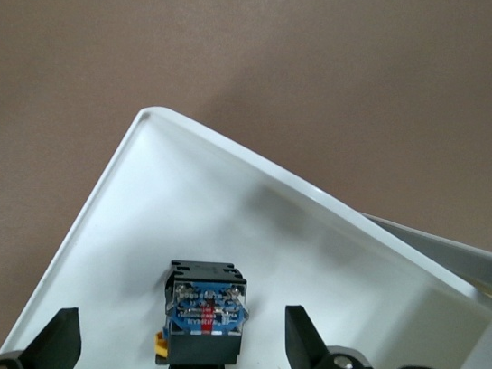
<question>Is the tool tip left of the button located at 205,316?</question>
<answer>Yes</answer>
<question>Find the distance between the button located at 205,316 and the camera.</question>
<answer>15.0 centimetres</answer>
